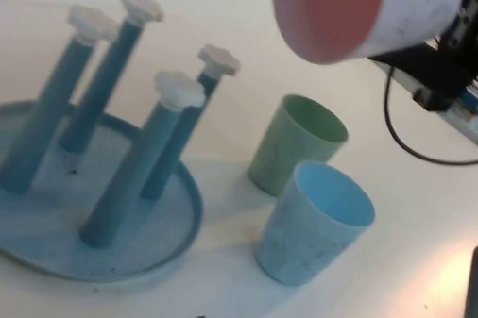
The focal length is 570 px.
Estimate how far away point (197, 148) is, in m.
0.59
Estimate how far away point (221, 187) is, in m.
0.56
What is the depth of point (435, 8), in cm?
30.2
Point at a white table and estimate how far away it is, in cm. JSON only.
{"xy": [425, 220], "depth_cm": 74.8}
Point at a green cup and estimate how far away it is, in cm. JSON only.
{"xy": [298, 139], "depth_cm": 55.0}
